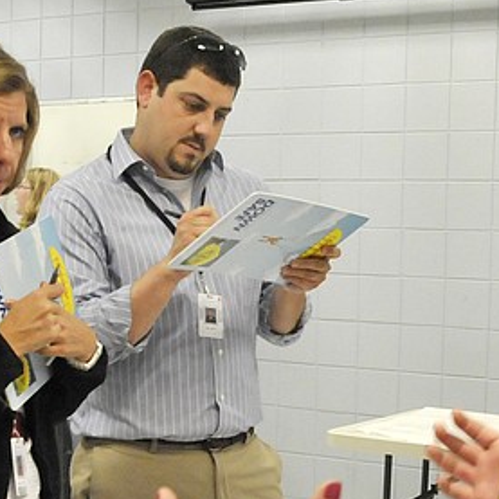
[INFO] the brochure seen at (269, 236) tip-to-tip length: 0.31 metres
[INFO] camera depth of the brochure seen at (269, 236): 3.00 metres
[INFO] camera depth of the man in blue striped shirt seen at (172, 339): 3.24 metres
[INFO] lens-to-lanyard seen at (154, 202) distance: 3.30 metres
